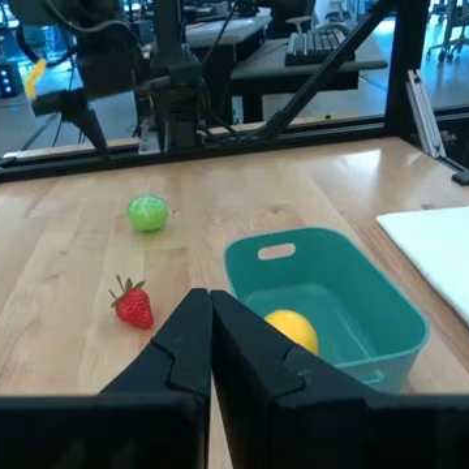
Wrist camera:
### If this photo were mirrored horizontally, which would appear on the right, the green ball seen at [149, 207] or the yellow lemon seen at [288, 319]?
the green ball

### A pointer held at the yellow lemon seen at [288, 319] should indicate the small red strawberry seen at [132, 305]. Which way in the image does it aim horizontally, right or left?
left

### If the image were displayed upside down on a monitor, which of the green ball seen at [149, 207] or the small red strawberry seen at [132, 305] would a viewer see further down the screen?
the green ball

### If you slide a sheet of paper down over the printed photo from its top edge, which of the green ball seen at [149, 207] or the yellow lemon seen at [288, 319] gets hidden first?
the green ball

